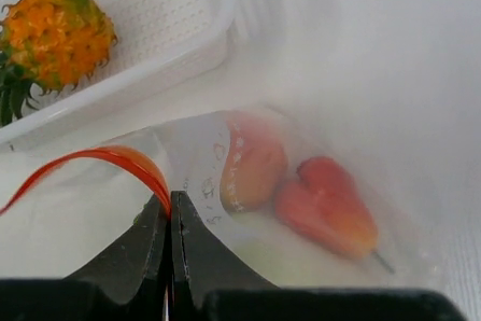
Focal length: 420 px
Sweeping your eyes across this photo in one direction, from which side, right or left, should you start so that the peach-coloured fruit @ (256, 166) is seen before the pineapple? right
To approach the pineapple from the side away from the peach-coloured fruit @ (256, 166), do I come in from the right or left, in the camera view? left
